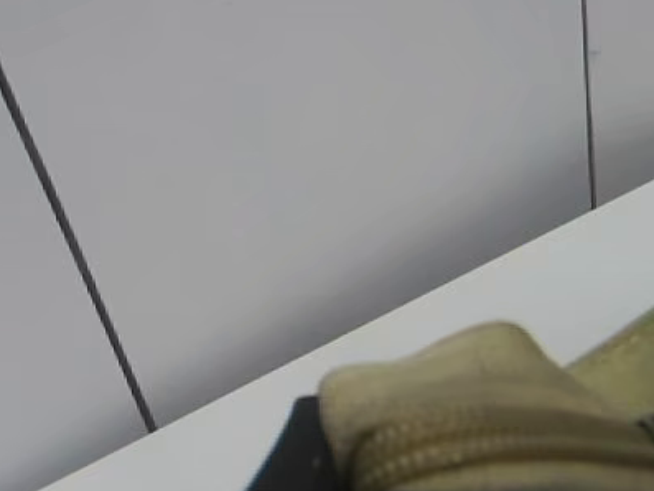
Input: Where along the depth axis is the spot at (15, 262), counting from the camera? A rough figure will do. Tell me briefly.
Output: Approximately 0.46 meters.
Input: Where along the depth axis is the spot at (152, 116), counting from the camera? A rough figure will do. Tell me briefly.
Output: Approximately 0.47 meters.
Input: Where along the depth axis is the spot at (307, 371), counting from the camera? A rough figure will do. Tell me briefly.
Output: Approximately 0.52 meters.
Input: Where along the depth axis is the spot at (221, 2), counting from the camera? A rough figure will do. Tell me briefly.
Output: Approximately 0.46 meters.
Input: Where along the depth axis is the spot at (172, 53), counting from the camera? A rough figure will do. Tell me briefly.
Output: Approximately 0.46 meters.
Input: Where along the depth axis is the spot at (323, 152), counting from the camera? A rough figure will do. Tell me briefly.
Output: Approximately 0.53 meters.
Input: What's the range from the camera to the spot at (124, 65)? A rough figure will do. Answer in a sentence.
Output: It's 0.45 meters away.
